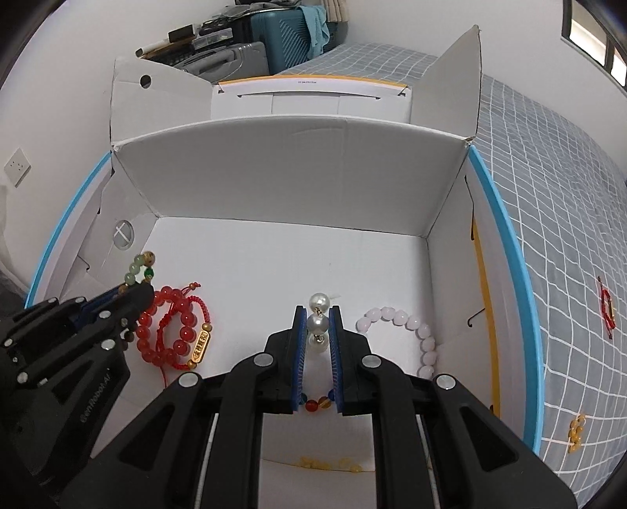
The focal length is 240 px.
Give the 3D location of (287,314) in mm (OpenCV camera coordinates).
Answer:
(-27, 50, 199)

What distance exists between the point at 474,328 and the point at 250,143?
0.205 m

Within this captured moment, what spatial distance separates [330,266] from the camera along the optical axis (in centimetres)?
22.2

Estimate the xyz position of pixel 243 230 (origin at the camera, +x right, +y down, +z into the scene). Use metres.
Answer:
(-0.081, -0.026, 0.247)

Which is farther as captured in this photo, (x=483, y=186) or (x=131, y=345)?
(x=131, y=345)

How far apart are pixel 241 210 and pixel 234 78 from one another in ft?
2.067

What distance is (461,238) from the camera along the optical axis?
15.3 centimetres

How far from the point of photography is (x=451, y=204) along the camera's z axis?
0.568 feet

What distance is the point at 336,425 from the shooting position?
5.85 inches

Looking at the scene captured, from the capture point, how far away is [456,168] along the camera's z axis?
0.158 metres

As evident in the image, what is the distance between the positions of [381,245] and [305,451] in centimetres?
19.7

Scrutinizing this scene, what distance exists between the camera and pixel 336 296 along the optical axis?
206 millimetres

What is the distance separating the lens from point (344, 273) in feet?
0.715

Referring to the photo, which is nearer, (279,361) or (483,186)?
(279,361)

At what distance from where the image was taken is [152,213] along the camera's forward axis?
0.252 m

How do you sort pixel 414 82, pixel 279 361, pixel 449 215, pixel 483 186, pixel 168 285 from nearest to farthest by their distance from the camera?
1. pixel 279 361
2. pixel 483 186
3. pixel 449 215
4. pixel 168 285
5. pixel 414 82

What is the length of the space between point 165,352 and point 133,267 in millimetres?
90
